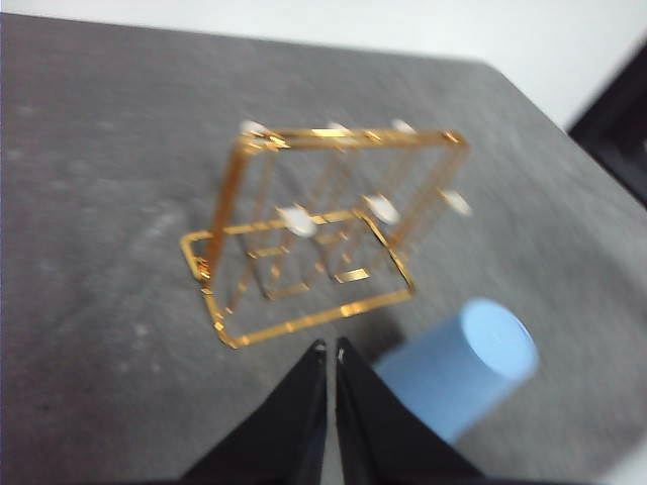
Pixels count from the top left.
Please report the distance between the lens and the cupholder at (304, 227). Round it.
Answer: 0.33 m
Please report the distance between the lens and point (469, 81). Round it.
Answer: 1.01 m
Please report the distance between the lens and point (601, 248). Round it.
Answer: 0.74 m
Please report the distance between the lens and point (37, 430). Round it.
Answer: 0.32 m
